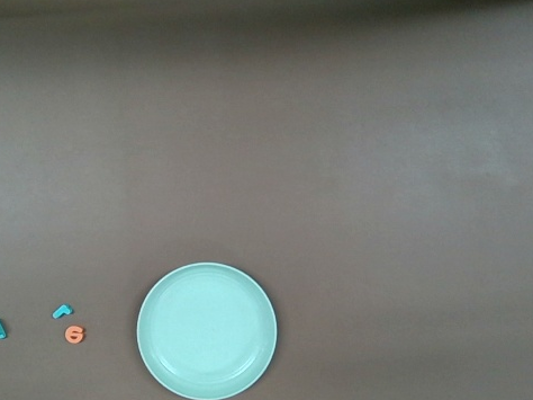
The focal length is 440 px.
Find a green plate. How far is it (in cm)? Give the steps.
Position in the image: (206, 321)
Edges: (137, 331), (276, 331)
Size in the image = 276 - 137 = 139 px
True size ≈ 19.8 cm
Depth = focal length × true size / size in the image = 440 × 19.8 / 139 = 62.7 cm
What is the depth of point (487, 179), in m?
0.626
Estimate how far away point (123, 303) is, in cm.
63.9
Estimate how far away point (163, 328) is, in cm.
63.6
